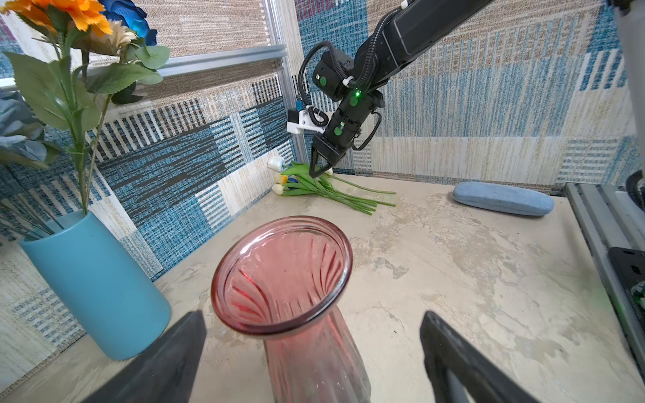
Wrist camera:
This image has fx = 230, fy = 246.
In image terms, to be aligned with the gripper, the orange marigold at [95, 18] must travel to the right.
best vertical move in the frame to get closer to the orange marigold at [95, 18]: up
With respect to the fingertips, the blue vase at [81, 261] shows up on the left side of the frame.
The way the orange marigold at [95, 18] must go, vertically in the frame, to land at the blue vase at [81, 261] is down.
